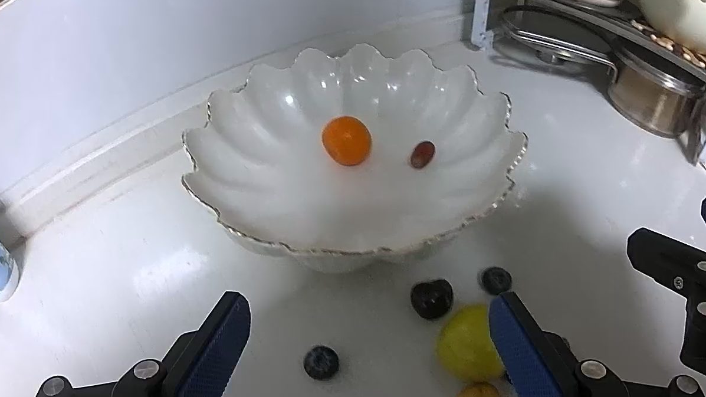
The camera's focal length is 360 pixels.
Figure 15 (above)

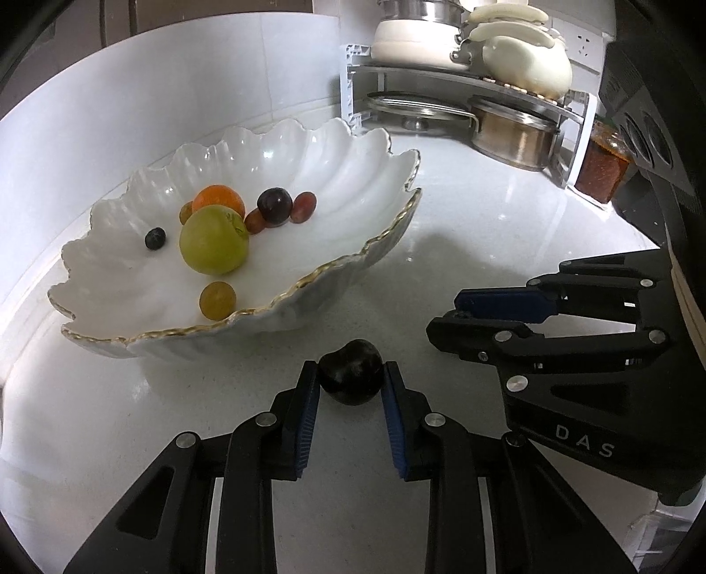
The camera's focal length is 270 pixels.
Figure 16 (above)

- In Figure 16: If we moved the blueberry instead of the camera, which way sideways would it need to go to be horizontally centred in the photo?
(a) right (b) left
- a
